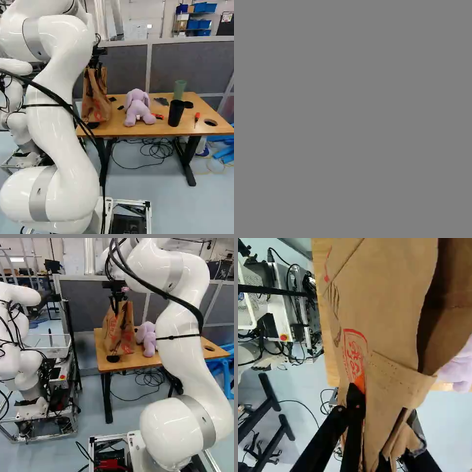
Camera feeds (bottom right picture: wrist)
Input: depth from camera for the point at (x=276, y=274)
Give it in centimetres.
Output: 53.6
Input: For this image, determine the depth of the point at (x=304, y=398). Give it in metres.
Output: 1.541
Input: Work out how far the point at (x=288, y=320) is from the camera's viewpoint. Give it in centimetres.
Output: 61.8
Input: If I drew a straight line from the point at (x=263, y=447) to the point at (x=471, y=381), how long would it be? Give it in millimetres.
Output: 3009
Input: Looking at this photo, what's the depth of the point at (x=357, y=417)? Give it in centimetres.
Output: 11.3
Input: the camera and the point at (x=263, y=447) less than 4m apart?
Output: yep
